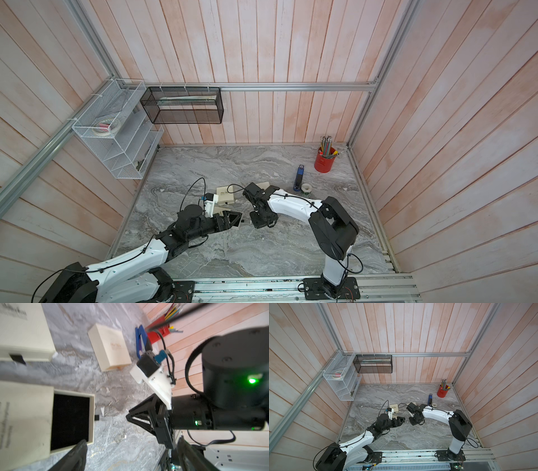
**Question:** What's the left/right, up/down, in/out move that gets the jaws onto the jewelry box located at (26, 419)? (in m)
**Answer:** left: 0.109, then up: 0.018, then forward: 0.011

